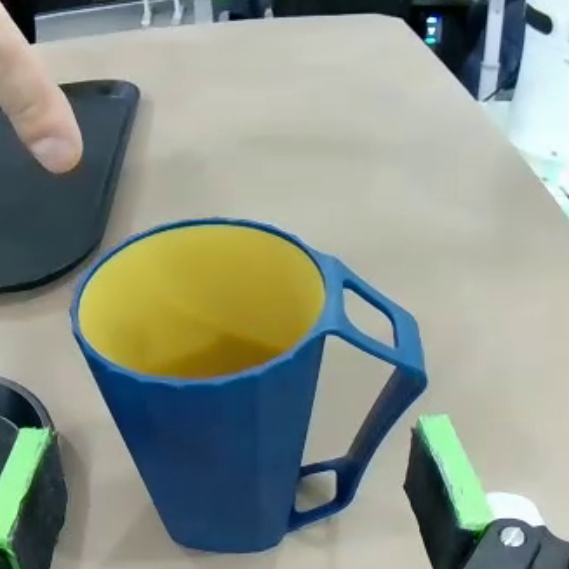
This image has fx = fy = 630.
Do you know how wide the mug at (234,385) is, in centimetres? Round it. Don't use digits.
nine centimetres

How far back from the lens is the mug at (234,385), in centimetres? Round it. Don't use digits.
sixteen centimetres

